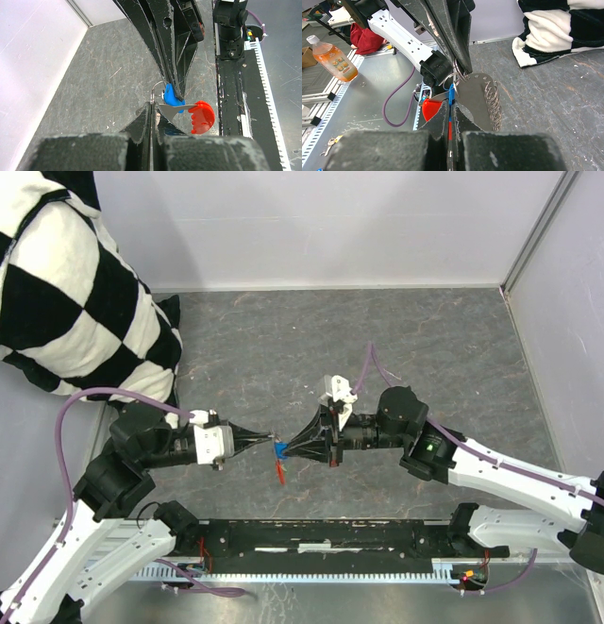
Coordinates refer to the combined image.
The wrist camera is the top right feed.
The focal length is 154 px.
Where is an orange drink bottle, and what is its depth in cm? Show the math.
Pixel: (334, 58)
Edge pixels: (323, 66), (339, 49)
Apparent size = sqrt((339 - 323)**2 + (66 - 49)**2) = 23 px
Real size ~ 8.6 cm
Depth = focal length * real size / apparent size = 154 * 8.6 / 23 = 57.6 cm
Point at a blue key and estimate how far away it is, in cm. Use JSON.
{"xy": [451, 93], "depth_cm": 14.5}
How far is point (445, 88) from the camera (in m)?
0.49
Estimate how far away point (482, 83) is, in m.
0.15
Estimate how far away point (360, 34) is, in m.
0.82
